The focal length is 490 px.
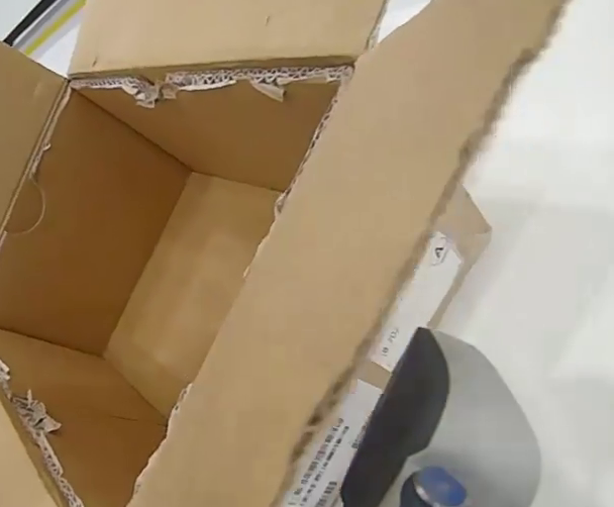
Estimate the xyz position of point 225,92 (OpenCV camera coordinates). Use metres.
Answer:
(-0.047, -0.091, 0.285)

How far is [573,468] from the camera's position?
10.05 inches

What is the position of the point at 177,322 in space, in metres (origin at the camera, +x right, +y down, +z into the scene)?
(-0.122, 0.067, 0.448)

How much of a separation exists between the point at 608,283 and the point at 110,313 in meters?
0.420

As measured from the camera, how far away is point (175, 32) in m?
0.303

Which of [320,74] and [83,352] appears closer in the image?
[320,74]

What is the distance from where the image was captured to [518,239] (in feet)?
1.026

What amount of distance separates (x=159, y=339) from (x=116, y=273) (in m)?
0.092

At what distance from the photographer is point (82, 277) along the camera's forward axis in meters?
0.465

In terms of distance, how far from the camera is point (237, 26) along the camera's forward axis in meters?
0.263

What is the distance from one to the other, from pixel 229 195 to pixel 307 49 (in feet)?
0.847

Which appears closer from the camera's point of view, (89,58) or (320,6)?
(320,6)

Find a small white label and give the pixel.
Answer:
[339,465]

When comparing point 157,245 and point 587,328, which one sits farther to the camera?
point 157,245

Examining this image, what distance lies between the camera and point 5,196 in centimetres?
40.4

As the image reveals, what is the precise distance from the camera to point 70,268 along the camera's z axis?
0.455 m

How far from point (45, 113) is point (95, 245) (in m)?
0.135

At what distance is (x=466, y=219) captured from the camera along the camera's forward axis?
0.298 meters
